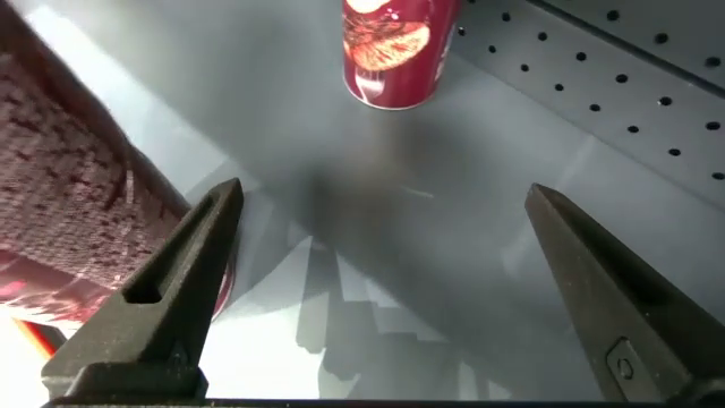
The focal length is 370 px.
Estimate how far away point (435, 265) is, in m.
0.204
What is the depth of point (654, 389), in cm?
6.8
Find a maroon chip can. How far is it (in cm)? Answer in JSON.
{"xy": [397, 30], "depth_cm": 18.5}
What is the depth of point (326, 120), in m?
0.247
